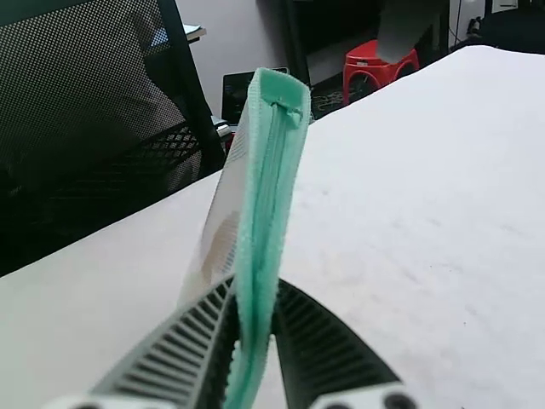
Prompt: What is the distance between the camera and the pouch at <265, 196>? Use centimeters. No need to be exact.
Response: 13

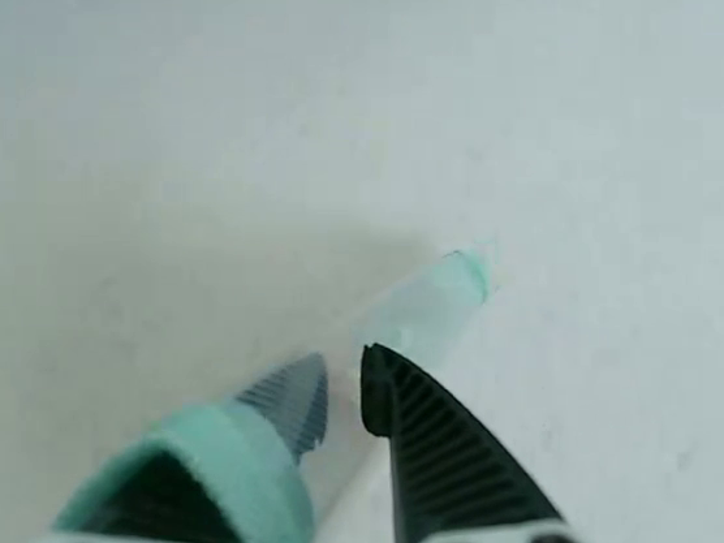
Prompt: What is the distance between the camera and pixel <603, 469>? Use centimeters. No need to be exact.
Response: 28

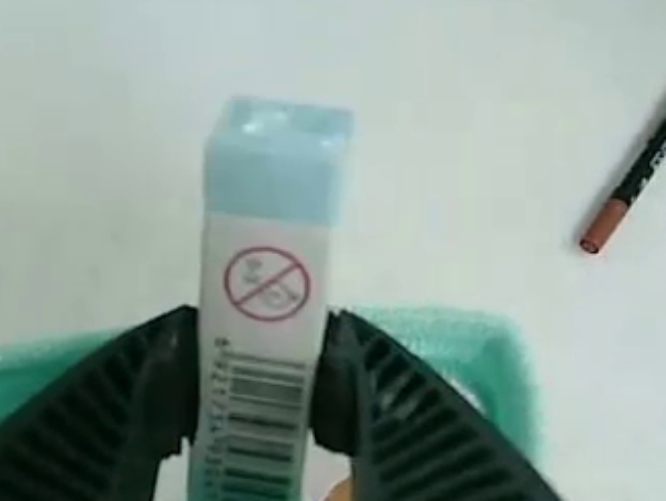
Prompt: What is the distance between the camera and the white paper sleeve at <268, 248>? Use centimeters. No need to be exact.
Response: 12

